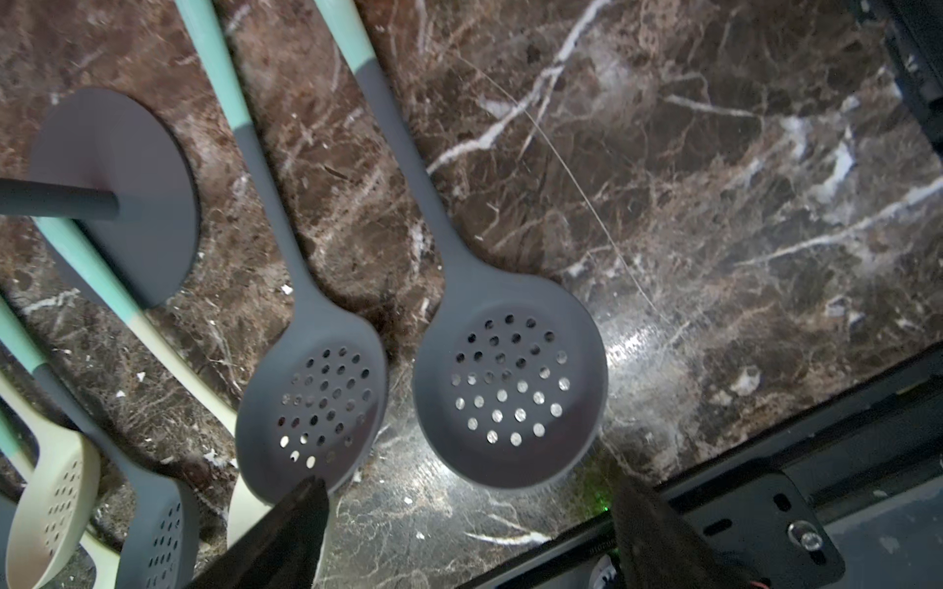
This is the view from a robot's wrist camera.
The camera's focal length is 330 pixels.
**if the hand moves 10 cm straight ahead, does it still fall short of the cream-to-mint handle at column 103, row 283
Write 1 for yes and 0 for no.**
1

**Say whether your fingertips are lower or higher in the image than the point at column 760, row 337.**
Lower.

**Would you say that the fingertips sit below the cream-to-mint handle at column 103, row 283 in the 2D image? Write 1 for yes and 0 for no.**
1.

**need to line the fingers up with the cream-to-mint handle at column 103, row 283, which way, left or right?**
Left.

